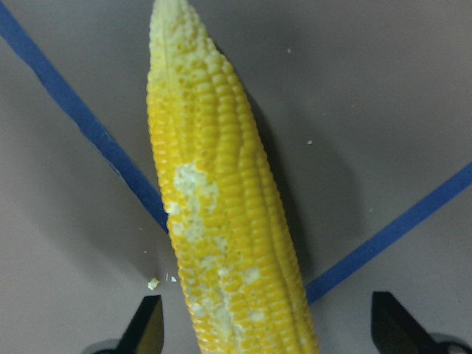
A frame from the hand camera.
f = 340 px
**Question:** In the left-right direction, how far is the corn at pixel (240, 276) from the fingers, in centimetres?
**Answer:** left 1.1 cm

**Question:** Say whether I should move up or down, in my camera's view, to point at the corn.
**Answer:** up

